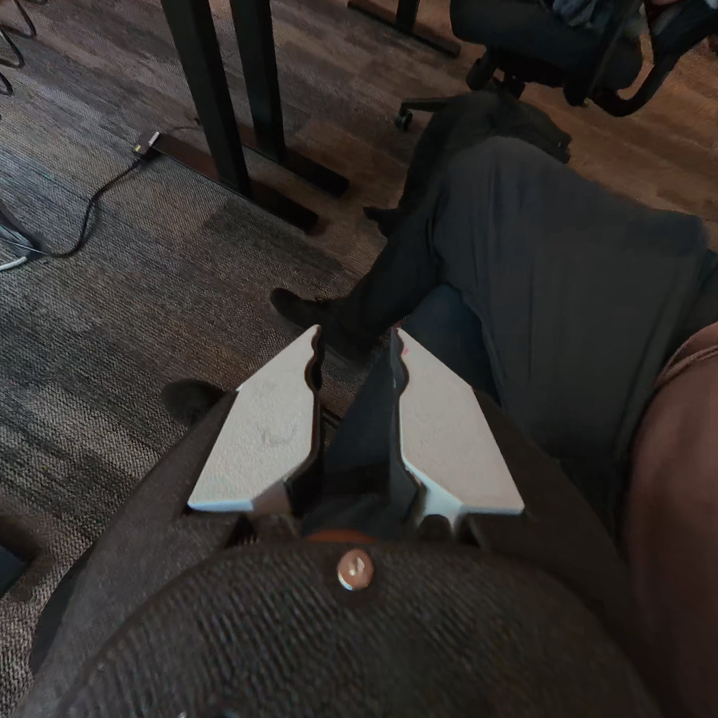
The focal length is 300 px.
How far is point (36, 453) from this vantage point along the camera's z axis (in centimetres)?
65.0

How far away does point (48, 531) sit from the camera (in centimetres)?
60.8

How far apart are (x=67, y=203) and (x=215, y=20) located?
104.4cm

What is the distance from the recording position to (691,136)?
4.620ft

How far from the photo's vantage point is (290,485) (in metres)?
0.07

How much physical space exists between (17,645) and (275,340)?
0.74m

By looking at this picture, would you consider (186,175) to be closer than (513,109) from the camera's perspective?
No

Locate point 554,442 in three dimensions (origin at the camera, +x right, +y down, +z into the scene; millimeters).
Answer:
(142, 61, 220)

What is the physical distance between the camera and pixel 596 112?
4.519 feet

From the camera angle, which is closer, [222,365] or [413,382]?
[413,382]

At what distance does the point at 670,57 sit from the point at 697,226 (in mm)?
742

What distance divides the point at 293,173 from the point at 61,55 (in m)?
0.94

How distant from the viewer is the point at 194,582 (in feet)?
0.16

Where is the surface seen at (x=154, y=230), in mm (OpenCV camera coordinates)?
(-593, -374, 874)

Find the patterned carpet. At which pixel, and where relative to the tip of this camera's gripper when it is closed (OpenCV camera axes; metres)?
(136,310), offset (-0.578, -0.110, 0.630)

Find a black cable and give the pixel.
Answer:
[109,186]

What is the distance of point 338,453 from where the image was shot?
0.23m

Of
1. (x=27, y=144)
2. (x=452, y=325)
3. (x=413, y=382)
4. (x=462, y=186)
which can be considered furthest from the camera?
(x=27, y=144)

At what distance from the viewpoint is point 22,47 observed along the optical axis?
3.463 ft
